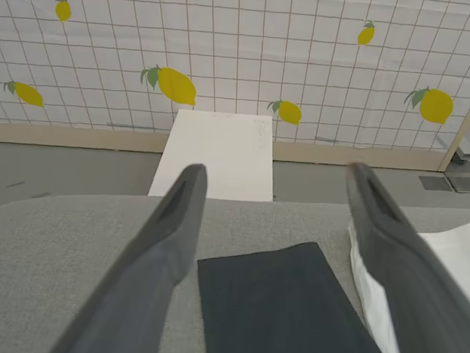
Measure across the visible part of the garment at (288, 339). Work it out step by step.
Physical size ≈ 10.8 cm
Opposite edges: (207, 349), (366, 331)
Size in pixels = √((366 - 207)² + (349 - 331)²) = 160 px
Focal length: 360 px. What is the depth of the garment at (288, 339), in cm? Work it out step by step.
Distance from the camera = focal length · physical size / size in pixels = 360 · 10.8 / 160 = 24.3 cm
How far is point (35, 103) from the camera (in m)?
0.783
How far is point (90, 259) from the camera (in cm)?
28.1
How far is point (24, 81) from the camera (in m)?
0.747
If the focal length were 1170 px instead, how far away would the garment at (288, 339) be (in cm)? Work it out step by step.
Distance from the camera = focal length · physical size / size in pixels = 1170 · 10.8 / 160 = 79.0 cm
